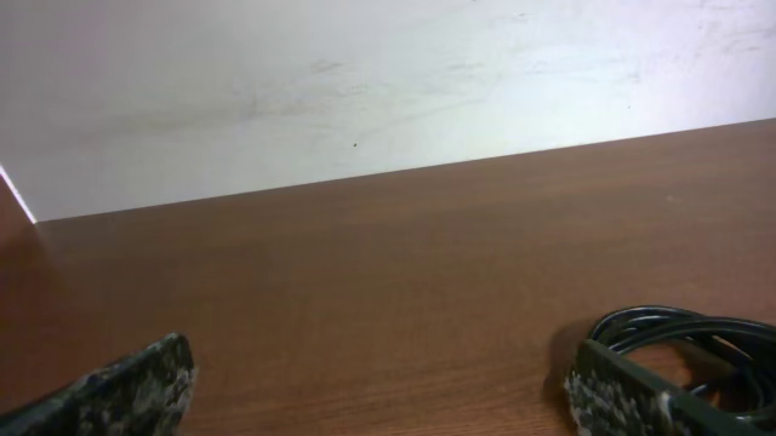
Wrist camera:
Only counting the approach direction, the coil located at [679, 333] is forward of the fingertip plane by fourteen centimetres.
